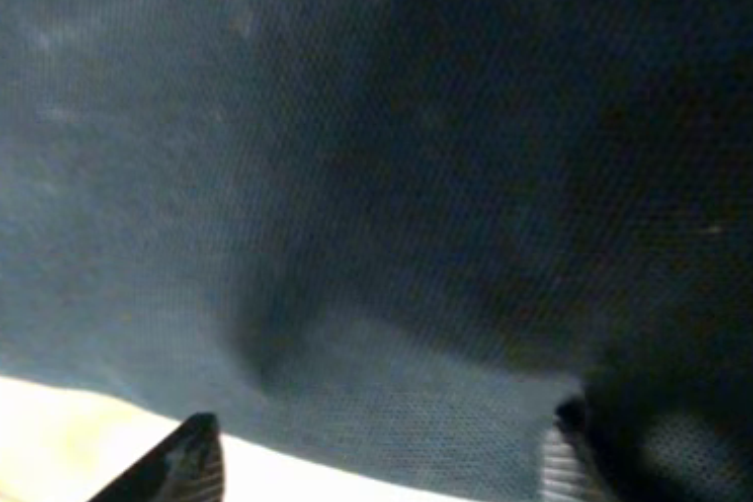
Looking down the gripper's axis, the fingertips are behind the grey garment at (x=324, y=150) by 0.9 inches.
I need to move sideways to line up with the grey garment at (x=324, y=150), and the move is 0.3 inches left.
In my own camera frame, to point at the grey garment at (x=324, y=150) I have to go up.
